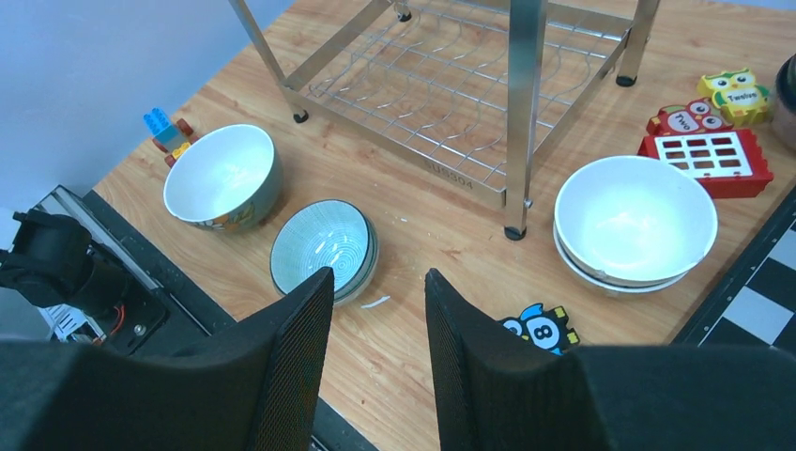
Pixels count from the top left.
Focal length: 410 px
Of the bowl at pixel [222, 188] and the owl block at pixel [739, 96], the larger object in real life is the bowl.
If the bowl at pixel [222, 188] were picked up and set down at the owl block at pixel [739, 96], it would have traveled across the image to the right.
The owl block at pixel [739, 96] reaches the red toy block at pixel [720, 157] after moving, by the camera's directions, 5.8 cm left, 7.5 cm down and 4.6 cm back.
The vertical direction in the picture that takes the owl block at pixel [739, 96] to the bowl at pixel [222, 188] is down.
